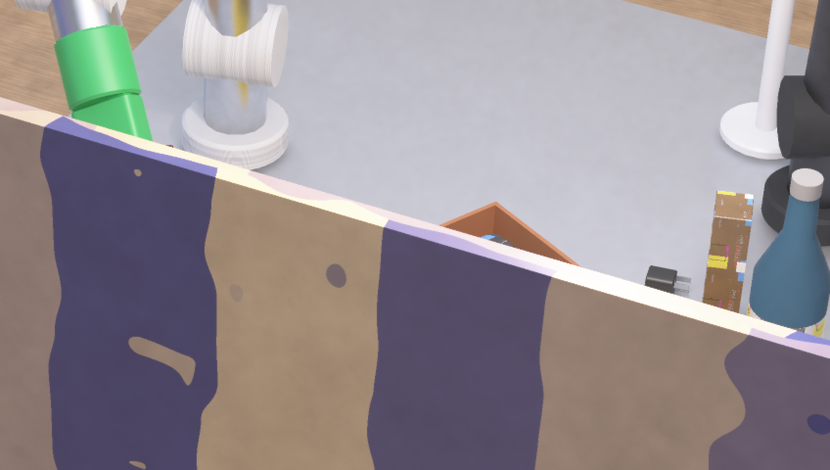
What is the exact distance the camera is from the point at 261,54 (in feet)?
10.105

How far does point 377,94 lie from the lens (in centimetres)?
330.2

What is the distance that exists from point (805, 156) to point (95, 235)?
107.9 cm

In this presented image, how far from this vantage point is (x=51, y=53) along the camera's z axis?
4851 millimetres

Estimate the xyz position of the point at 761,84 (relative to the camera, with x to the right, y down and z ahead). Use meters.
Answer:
(0.395, -0.171, 3.223)

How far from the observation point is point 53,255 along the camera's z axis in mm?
2238

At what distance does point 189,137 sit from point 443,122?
0.991ft

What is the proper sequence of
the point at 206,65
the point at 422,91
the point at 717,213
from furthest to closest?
the point at 422,91
the point at 206,65
the point at 717,213

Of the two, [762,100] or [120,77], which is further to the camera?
[762,100]

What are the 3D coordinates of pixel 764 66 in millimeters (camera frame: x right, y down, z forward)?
(396, -191, 3208)

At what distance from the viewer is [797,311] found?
2.719m

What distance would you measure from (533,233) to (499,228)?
5.8cm

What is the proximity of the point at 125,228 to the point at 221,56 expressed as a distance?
918 millimetres

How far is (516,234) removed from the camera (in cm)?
299.0

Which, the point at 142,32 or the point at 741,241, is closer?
the point at 741,241

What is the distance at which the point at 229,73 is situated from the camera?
3.103 m

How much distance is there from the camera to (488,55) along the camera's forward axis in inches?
133.13
